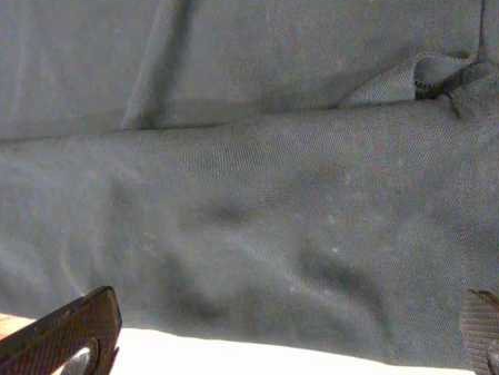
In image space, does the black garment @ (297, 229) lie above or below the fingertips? above
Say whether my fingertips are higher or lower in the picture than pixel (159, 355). higher
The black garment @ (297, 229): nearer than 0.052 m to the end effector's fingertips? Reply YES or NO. NO
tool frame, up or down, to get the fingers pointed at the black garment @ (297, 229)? down
